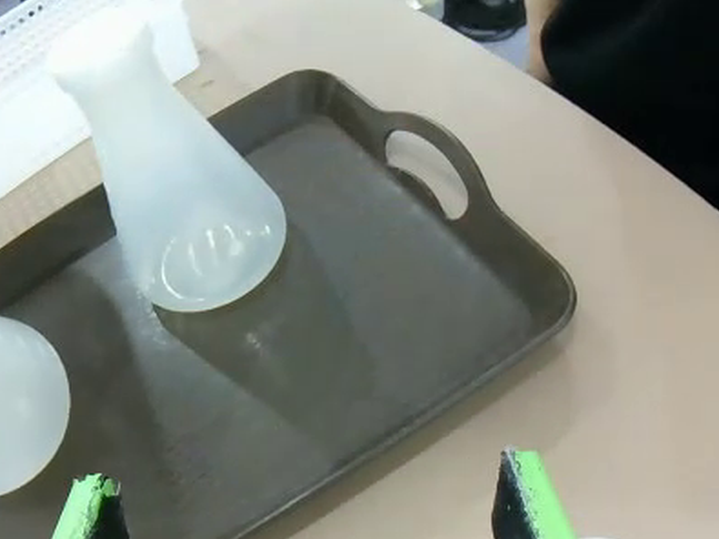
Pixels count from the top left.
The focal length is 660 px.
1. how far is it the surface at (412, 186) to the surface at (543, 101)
about 12.7 cm
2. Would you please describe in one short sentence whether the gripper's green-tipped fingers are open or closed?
The gripper's fingers are wide open.
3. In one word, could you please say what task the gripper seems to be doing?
Grasping
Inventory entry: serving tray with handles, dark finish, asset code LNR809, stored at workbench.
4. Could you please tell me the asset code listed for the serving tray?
LNR809
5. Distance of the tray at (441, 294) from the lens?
about 36.8 cm
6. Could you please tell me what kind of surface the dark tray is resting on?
A light beige tabletop
